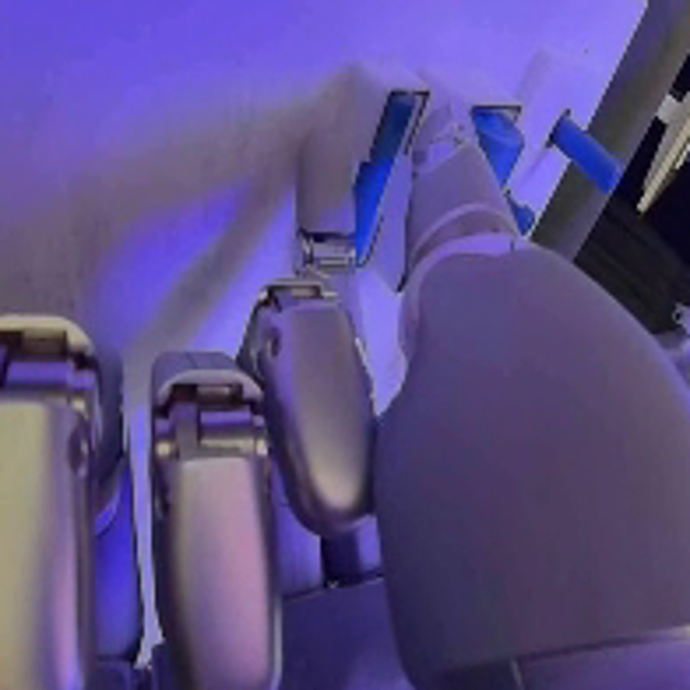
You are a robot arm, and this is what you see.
Check which of the surface at x=51, y=304 and the surface at x=543, y=110 is farther from the camera.
The surface at x=543, y=110.
How do the surface at x=283, y=40 and the surface at x=265, y=209 compare, which is closer to the camera?
The surface at x=283, y=40.
Estimate how far from the lens the surface at x=286, y=170 is.
0.122 m.
How far off is the surface at x=68, y=96 from whoever took this picture?
0.072 m.
Give the depth of the surface at x=269, y=33 relative to the camera.
0.093 m.
how far is it the surface at x=68, y=96 to the surface at x=269, y=33
0.043 m.
